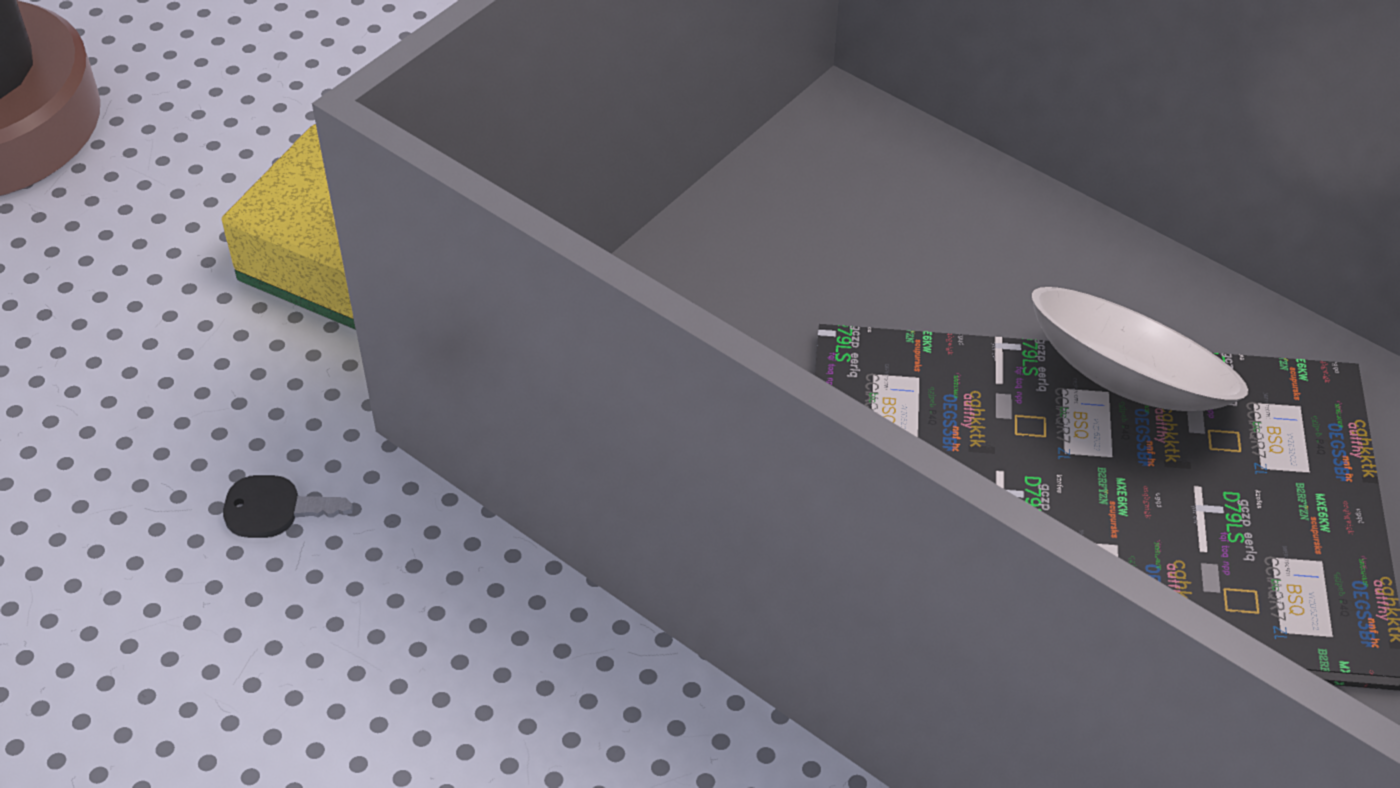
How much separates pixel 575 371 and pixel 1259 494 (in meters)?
0.28

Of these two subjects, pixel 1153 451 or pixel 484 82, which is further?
pixel 1153 451

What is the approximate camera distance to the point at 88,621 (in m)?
0.70

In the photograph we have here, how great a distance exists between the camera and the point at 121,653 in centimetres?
68.9

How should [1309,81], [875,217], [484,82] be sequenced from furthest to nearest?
[875,217], [1309,81], [484,82]

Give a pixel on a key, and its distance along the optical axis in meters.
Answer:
[273,506], 0.727 meters

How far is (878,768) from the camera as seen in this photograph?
65.3 centimetres

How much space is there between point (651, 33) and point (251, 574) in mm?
259

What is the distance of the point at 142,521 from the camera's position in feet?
2.39

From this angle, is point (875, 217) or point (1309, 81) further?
point (875, 217)

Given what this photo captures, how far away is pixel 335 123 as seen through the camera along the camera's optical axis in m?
0.62

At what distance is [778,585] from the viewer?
0.62 m

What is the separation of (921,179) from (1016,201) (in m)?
0.04

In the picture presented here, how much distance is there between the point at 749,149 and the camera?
33.81 inches

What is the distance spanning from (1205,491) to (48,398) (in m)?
0.46

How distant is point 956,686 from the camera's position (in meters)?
0.59

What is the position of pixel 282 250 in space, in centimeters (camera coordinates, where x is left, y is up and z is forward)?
(16.9, 5.8, 77.4)

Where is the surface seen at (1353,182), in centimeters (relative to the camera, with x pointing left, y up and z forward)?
(-25.3, 8.2, 74.3)
